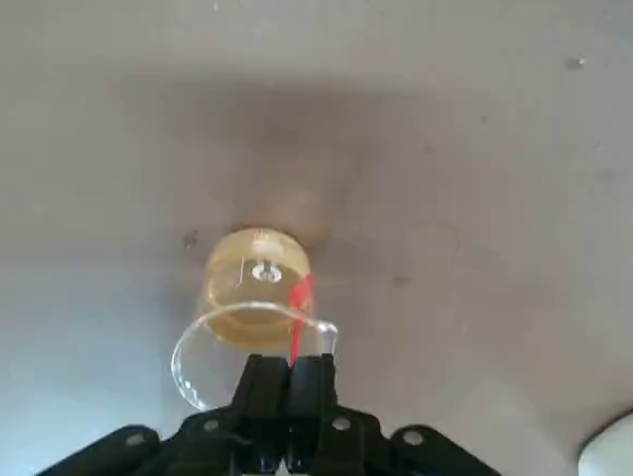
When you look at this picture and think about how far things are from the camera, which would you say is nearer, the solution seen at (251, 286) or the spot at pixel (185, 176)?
The solution seen at (251, 286)
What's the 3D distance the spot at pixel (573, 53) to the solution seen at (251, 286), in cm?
Approx. 22.6 cm
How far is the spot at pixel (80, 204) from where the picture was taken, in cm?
Approx. 26.2 cm
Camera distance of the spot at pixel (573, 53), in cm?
Approx. 24.4 cm
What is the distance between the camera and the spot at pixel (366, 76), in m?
Approx. 0.241 m
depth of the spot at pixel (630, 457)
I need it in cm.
Approx. 36.0 cm
